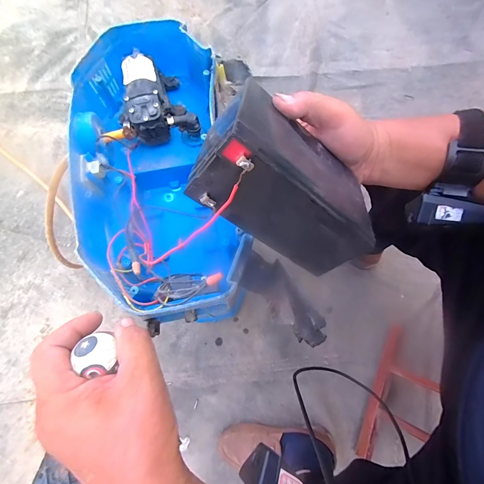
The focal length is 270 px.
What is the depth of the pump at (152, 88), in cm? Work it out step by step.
Edge pixels: (148, 55), (148, 145)
Actual span ≈ 12.4 cm
Span in the image = 145 − 55 = 90 px
Depth = focal length × actual span / span in the image = 270 × 12.4 / 90 = 37.2 cm
